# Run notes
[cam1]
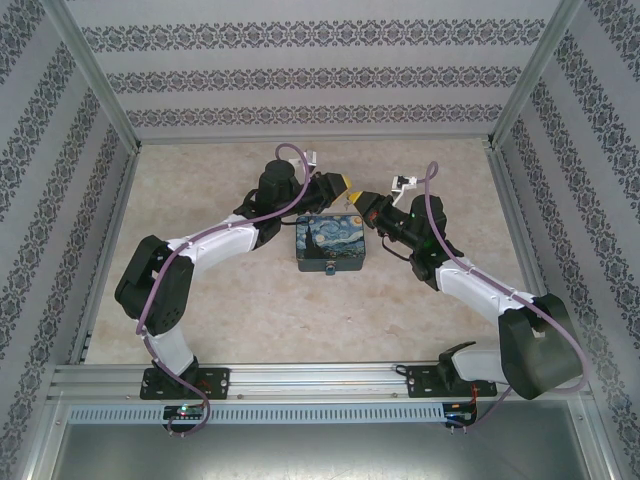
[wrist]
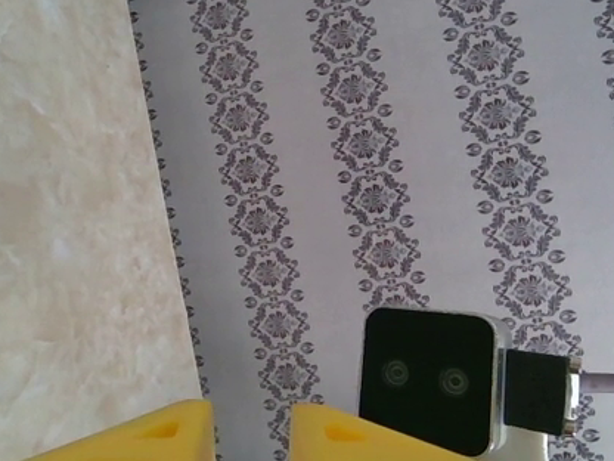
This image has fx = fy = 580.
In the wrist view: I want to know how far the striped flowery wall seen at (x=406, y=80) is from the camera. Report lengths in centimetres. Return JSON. {"value_cm": 61.4}
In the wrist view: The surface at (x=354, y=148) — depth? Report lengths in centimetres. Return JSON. {"value_cm": 63.1}
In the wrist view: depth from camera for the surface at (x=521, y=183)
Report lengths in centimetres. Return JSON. {"value_cm": 59.8}
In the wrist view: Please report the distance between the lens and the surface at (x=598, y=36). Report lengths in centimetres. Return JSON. {"value_cm": 57.3}
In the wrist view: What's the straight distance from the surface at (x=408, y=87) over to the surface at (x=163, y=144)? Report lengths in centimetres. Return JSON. {"value_cm": 28.6}
